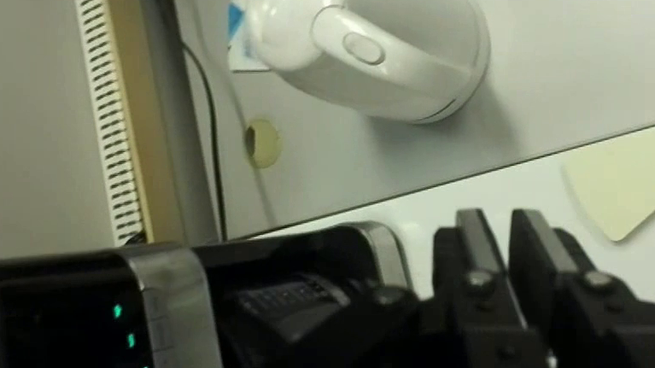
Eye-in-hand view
What's the camera depth reading for the surface at 532,277? Reply in plain English. -> Estimated at 14.8 centimetres.
camera to the surface at 496,186 distance pls
Reply in plain English. -> I'd estimate 53.0 centimetres.
The surface at 102,17 nearer to the lens than the surface at 378,238? True or false? -> False
